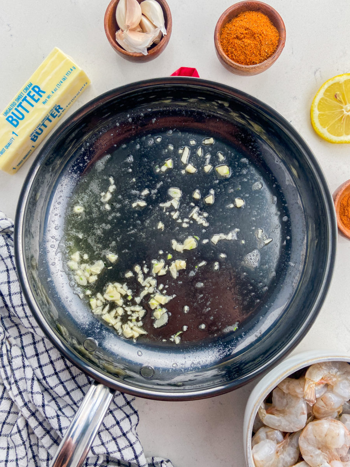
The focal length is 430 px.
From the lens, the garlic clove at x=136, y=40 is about 16 in away.
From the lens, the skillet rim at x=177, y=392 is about 16 in away.
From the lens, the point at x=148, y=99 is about 17 in away.
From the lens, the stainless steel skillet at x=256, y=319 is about 17 in away.
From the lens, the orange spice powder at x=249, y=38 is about 16 in away.
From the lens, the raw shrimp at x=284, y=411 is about 16 in away.
